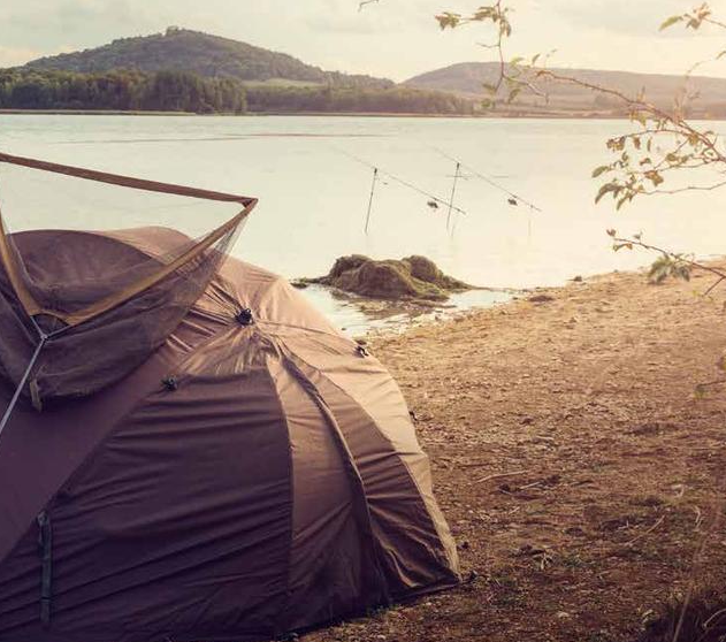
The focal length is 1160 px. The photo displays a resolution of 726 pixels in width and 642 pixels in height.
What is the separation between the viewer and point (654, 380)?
38.8ft

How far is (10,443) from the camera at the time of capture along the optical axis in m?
6.48

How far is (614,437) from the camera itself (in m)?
9.87

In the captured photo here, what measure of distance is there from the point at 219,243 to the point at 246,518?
5.64ft

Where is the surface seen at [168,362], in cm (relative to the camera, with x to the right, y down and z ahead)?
(-112, 24, 670)

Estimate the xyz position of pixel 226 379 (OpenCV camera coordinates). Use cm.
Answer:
(-79, 33, 673)

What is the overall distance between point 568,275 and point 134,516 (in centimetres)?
1938

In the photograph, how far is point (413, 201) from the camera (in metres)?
44.4

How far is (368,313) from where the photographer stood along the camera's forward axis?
19.4 metres

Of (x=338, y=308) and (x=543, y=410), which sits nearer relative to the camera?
(x=543, y=410)

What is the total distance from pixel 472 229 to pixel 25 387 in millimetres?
29186

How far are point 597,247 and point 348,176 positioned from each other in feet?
94.4

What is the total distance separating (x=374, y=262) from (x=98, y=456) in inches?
617

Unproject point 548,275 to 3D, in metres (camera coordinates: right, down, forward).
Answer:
(3.98, -0.98, 24.88)

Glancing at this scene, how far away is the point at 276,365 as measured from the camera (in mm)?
6921

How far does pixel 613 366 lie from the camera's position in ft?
41.7

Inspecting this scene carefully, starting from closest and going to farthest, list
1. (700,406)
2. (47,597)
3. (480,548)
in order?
1. (47,597)
2. (480,548)
3. (700,406)

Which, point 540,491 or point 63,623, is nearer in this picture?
point 63,623

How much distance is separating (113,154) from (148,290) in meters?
68.1

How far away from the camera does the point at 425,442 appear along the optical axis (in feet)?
33.2

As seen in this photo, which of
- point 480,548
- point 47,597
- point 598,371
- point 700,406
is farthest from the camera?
point 598,371

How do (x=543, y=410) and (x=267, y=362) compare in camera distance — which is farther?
(x=543, y=410)

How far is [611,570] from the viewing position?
688 cm
